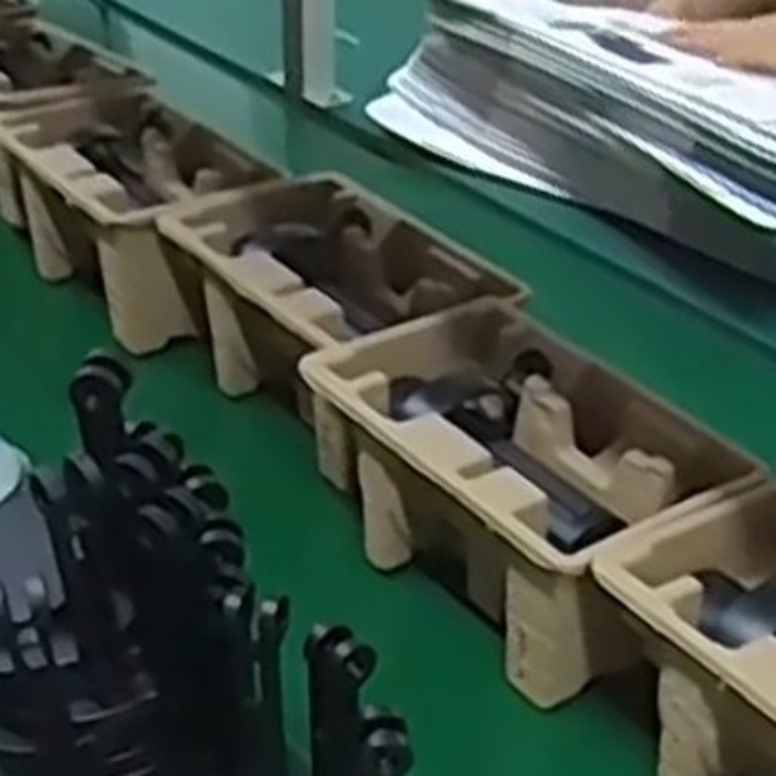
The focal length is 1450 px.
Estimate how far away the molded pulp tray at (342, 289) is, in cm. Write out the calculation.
Edge pixels: (159, 219), (525, 299)
True size ≈ 24.7 cm
Apparent size = √((525 - 159)² + (299 - 219)²) = 375 px
Depth = focal length × true size / apparent size = 1450 × 24.7 / 375 = 95.5 cm
